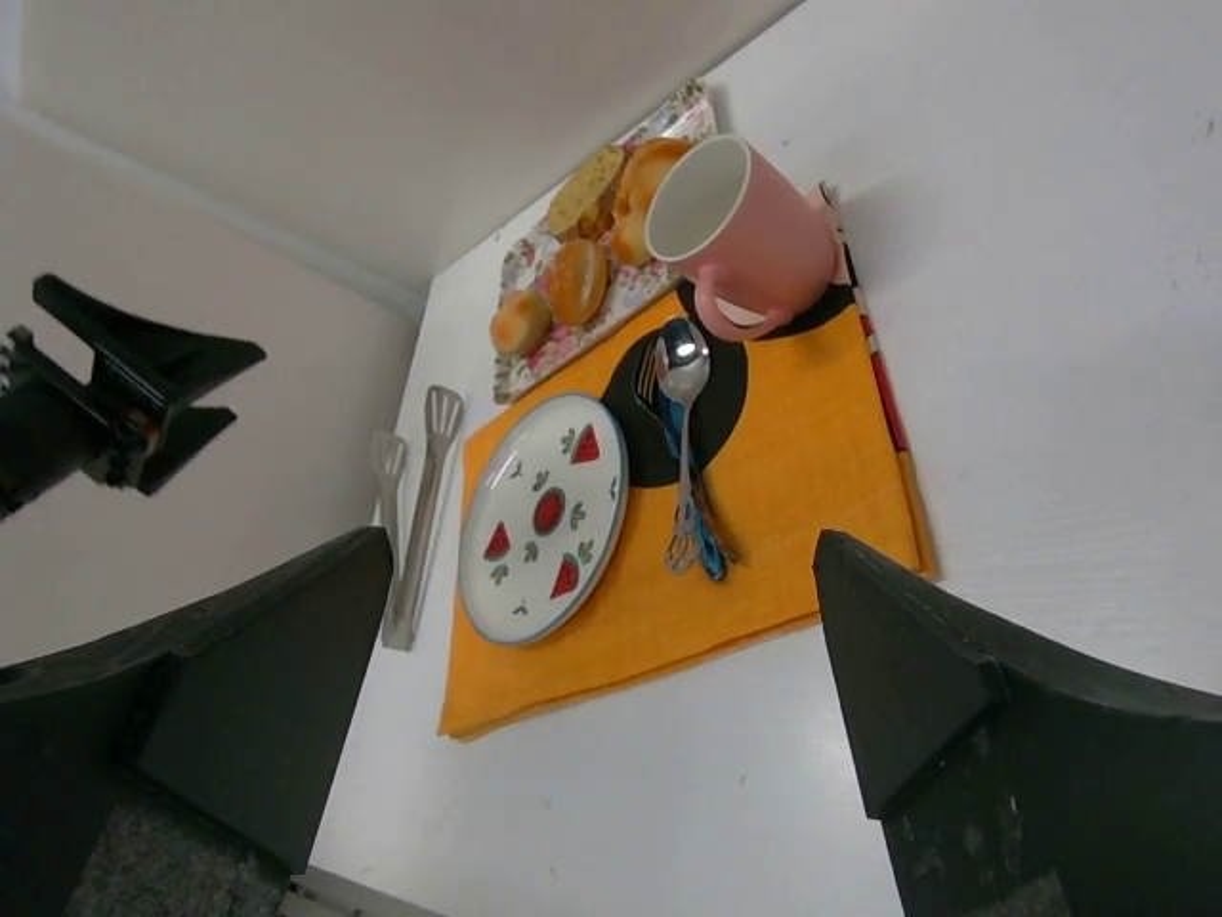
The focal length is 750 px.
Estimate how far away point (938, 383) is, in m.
0.39
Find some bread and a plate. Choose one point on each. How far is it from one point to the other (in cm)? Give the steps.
Bread: pixel (579, 266), depth ≈ 63.9 cm
Plate: pixel (541, 530), depth ≈ 59.4 cm
Difference in the image plane ≈ 22.1 cm
Depth difference = 63.9 − 59.4 = 4.5 cm
Distance = √(difference in the image plane² + depth difference²) = √(22.1² + 4.5²) = 22.6 cm
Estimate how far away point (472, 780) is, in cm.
56.1
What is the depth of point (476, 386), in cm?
79.0
